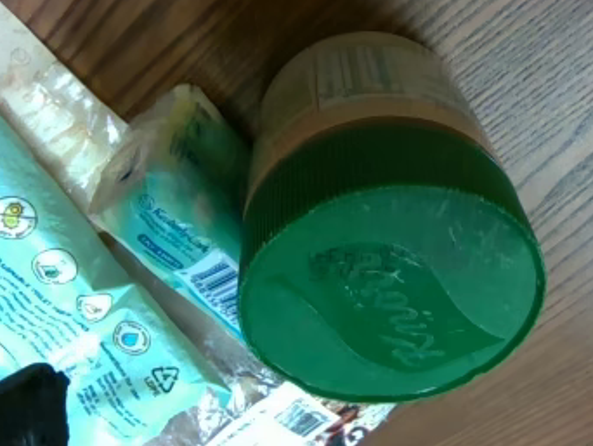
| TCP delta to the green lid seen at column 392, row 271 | 0 inches right, 0 inches up, 1 inch forward |
